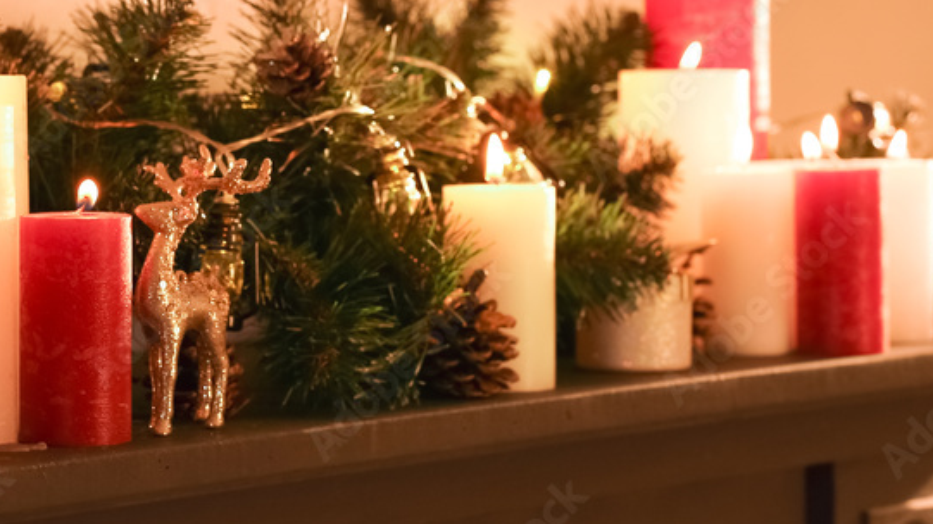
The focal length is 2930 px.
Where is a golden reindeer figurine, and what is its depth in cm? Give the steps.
Position in the image: (185, 290)
Opposite edges: (164, 435), (195, 159)
Size in the image = sqrt((195 - 164)^2 + (435 - 159)^2) = 278 px
Physical size: about 13.0 cm
Depth = focal length * physical size / size in the image = 2930 * 13.0 / 278 = 137.0 cm
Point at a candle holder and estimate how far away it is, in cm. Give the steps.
Position in the image: (642, 333)
Opposite edges: (576, 359), (692, 311)
Size in the image = sqrt((692 - 576)^2 + (359 - 311)^2) = 126 px
Physical size: about 6.9 cm
Depth = focal length * physical size / size in the image = 2930 * 6.9 / 126 = 160.5 cm
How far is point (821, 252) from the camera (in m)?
1.667
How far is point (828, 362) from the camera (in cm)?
163.9
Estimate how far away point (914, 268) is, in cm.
175.8
